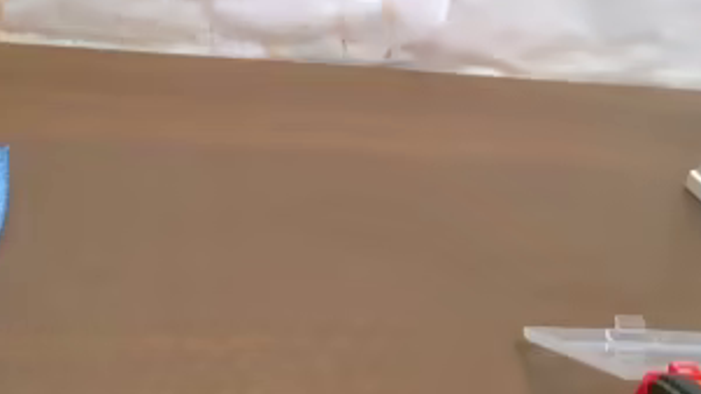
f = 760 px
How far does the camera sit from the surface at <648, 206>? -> About 20.8 inches
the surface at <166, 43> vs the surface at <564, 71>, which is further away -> The surface at <564, 71>
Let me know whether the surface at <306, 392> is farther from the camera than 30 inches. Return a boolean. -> False
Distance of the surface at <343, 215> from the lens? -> About 17.5 inches
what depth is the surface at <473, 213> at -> About 18.8 inches
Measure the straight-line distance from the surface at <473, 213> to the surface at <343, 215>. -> About 3.4 inches
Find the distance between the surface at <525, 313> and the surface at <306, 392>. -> About 5.3 inches
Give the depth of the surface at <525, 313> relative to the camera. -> About 15.9 inches
